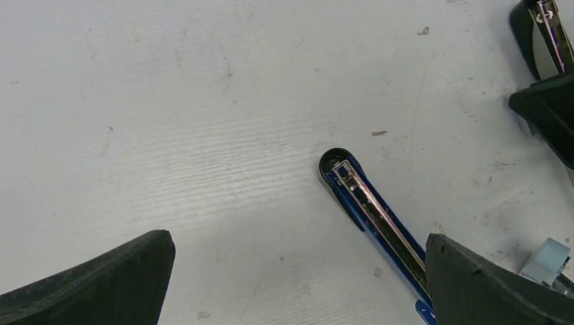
Operator: Estimate depth: the point at (109, 94).
Robot: 32.9 cm
Operator: Let me check the distance from the point at (74, 271) to the point at (348, 306).
Robot: 25.8 cm
Operator: What's the distance from my viewpoint to the point at (470, 58)?
Robot: 35.2 cm
Operator: I'd like to know the distance between the point at (109, 94) and the point at (288, 41).
Robot: 14.0 cm
